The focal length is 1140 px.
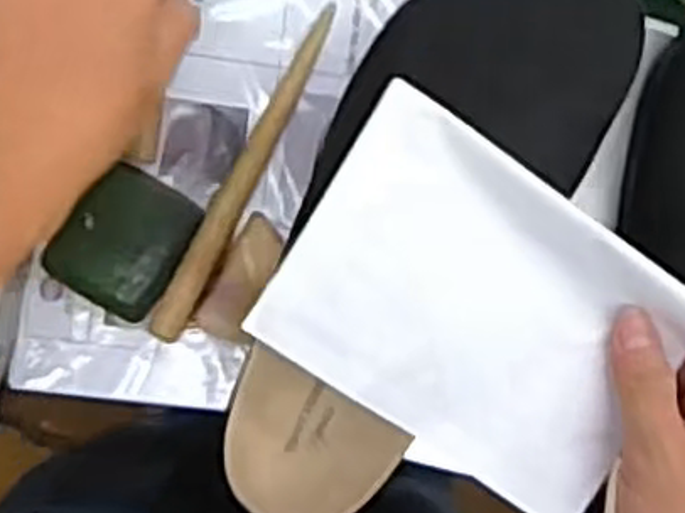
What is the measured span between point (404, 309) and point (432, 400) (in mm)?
37

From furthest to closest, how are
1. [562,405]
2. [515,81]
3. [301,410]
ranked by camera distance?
1. [301,410]
2. [515,81]
3. [562,405]

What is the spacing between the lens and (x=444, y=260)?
0.430m

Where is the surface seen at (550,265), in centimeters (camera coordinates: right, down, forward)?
(7.8, 0.3, 42.0)

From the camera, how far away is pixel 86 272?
555 mm

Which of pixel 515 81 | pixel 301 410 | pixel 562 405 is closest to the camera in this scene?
pixel 562 405

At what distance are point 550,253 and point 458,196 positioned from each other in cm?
4.1

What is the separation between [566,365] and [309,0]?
0.239m

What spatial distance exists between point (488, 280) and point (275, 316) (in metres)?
0.084

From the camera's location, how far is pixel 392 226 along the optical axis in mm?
436

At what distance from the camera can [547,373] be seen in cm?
42.1

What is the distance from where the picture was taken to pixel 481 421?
0.423 metres

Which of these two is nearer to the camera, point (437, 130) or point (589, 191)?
point (437, 130)

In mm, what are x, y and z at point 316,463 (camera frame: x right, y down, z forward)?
(-12, 98, 533)

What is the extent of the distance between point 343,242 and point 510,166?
0.231 feet

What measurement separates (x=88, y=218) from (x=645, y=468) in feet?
0.969

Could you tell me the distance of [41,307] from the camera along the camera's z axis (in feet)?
1.829

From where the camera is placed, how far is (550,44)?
0.509 metres

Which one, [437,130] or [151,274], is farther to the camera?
[151,274]

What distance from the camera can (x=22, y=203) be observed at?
412 mm

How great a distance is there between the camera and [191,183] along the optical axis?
56.7 cm

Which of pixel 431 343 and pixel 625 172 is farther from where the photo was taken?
pixel 625 172

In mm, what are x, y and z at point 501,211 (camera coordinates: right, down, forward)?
(60, -17, 424)
